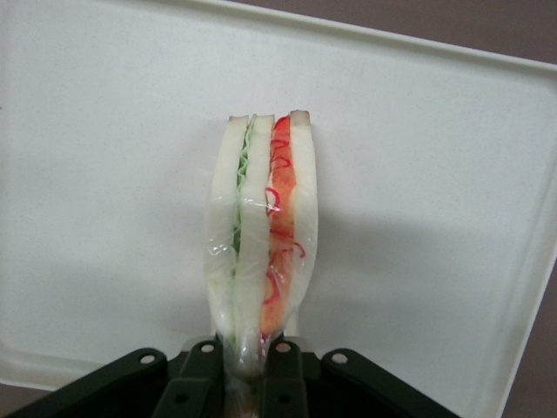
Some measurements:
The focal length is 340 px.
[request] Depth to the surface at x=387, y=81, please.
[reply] ~21 cm
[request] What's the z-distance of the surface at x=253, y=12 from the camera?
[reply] ~20 cm
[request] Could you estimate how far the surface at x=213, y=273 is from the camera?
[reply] ~13 cm
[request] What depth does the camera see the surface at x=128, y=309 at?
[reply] ~23 cm
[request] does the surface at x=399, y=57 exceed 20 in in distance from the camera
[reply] no
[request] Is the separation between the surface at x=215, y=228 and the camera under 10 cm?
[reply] no
